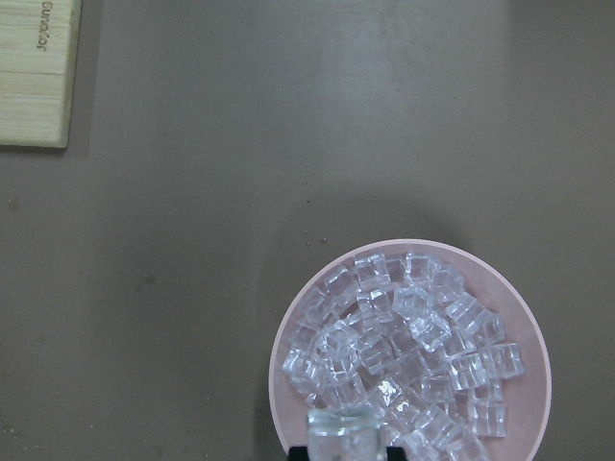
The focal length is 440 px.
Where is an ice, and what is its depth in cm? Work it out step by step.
Position in the image: (501, 357)
Edges: (485, 365), (519, 357)
Span in the image = sqrt((519 - 485)^2 + (365 - 357)^2) = 35 px
Actual span: about 2.5 cm
Distance from the camera = focal length * actual span / span in the image = 440 * 2.5 / 35 = 31.4 cm
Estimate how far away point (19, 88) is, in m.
0.40
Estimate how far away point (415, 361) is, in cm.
35.5
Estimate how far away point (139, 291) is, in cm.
40.5
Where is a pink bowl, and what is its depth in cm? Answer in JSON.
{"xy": [526, 393], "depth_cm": 32.7}
